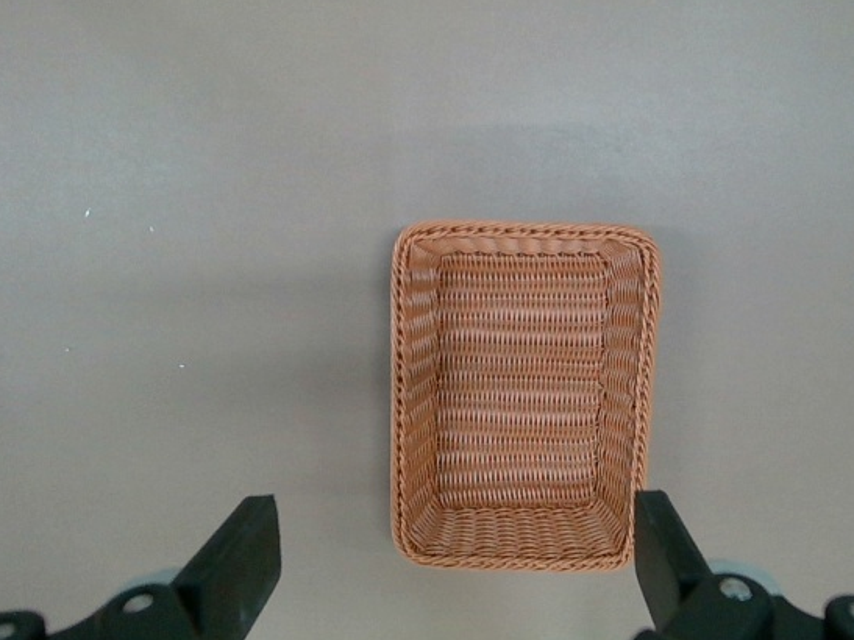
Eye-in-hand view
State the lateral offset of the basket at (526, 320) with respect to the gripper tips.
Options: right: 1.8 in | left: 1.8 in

right: 1.8 in

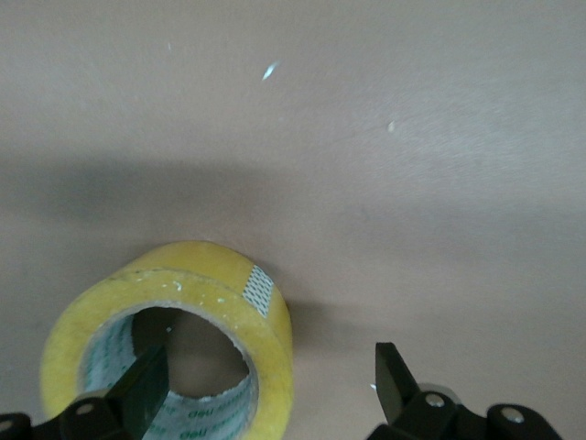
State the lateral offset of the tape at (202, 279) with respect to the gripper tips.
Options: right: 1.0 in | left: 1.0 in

left: 1.0 in

